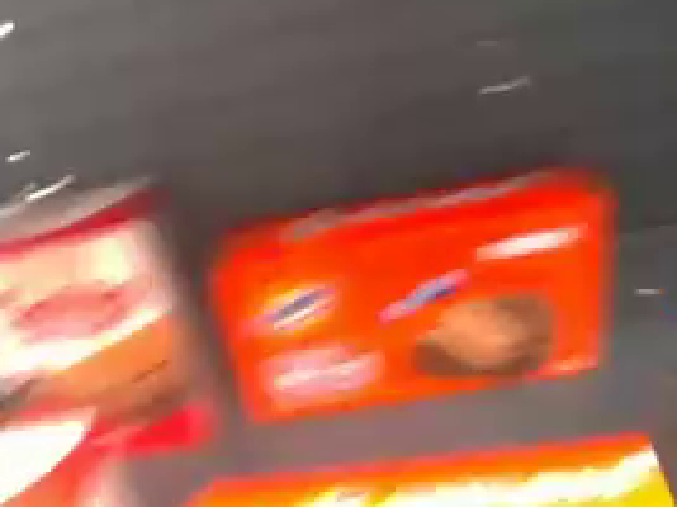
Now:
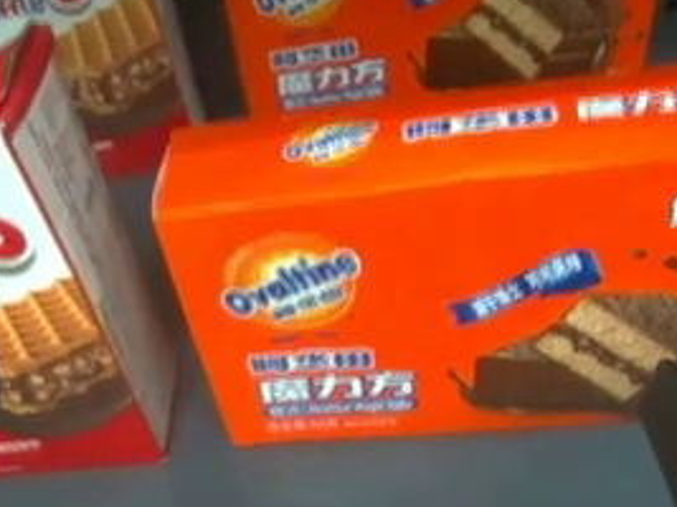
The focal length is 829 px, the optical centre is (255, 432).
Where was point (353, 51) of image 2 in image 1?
[339, 355]
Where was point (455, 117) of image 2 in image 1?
[416, 500]
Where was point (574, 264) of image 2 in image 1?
out of view
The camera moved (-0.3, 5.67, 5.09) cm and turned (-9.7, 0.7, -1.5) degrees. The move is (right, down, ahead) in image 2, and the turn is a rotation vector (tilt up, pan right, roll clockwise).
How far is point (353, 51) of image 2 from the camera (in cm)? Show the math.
Same point in image 1: (339, 355)
Lens distortion: small
With the camera's turn undone = (339, 355) rotated by (9.7, -0.7, 1.5) degrees = (335, 212)
Parallax in y = 212 − 51 = 161 px
Pixels from centre = 212 − 432 = -220 px
Depth = (focal length × move down − pixels from centre × move ahead) / parallax = (829 × 5.67 − (-220) × 5.09) / 161 = (4700.43 − (-1119.8)) / 161 = 5820.23 / 161 = 36.2 cm
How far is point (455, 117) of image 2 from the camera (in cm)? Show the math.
Same point in image 1: (416, 500)
Lens distortion: small
With the camera's turn undone = (416, 500) rotated by (9.7, -0.7, 1.5) degrees = (406, 363)
Parallax in y = 363 − 117 = 246 px
Pixels from centre = 363 − 432 = -69 px
Depth = (focal length × move down − pixels from centre × move ahead) / parallax = (829 × 5.67 − (-69) × 5.09) / 246 = (4700.43 − (-351.21)) / 246 = 5051.64 / 246 = 20.5 cm
